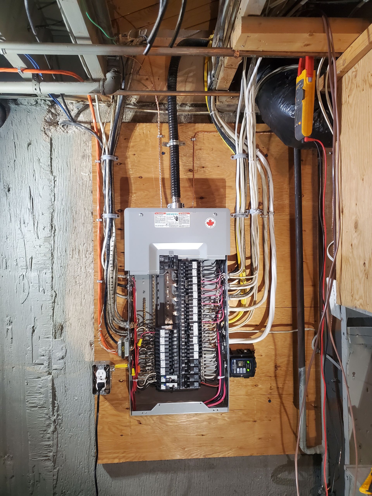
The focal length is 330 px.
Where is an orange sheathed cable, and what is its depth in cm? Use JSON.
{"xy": [98, 226], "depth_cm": 123.2}
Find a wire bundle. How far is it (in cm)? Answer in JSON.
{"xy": [244, 181], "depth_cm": 123.2}
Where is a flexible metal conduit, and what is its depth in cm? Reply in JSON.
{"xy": [174, 122], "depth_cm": 121.1}
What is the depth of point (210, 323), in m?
1.19
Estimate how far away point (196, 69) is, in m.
1.22
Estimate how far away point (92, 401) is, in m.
1.30
